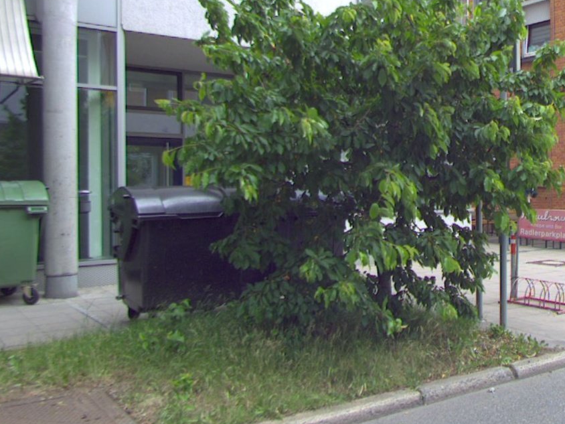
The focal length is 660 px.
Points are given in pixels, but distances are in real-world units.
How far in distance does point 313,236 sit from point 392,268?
76 cm

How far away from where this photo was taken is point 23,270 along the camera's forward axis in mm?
8674

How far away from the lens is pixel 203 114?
5114 mm

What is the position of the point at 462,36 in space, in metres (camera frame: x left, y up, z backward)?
(-1.39, 1.31, -4.97)

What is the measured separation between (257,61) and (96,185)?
19.6 ft

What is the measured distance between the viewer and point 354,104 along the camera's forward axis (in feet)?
20.6

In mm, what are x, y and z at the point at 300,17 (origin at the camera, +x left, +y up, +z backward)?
(-141, 1425, -5066)

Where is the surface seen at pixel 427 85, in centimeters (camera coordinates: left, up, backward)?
(-114, 96, -510)

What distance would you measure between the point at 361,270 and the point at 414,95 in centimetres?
149

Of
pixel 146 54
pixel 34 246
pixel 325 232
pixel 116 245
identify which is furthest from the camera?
pixel 146 54

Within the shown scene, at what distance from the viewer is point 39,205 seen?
28.4ft

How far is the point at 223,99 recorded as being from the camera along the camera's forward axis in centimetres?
515

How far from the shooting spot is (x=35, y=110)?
9.74 meters

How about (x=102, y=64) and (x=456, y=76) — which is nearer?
(x=456, y=76)

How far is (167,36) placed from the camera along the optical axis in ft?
35.2

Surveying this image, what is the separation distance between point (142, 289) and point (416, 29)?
12.0ft

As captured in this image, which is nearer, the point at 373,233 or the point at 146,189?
the point at 373,233

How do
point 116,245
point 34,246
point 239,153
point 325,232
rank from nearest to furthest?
1. point 239,153
2. point 325,232
3. point 116,245
4. point 34,246

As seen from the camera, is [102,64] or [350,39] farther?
[102,64]

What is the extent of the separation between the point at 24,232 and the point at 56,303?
91cm

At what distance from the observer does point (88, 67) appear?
411 inches

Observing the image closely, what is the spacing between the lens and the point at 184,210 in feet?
22.8

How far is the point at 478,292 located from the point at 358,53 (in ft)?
15.7
